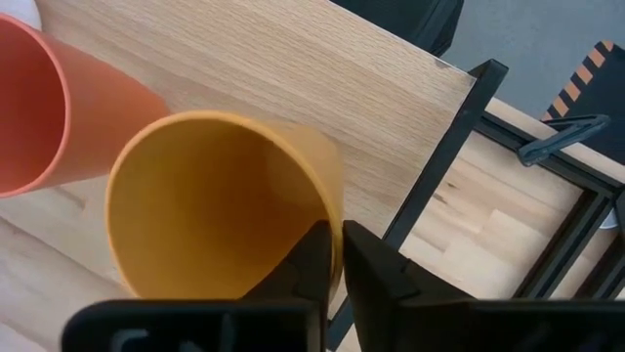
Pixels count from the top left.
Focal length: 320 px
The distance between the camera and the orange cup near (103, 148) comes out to 17.0 cm.
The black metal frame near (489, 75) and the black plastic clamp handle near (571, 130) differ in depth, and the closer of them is the black metal frame.
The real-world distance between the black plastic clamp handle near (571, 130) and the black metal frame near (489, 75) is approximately 21.0 cm.
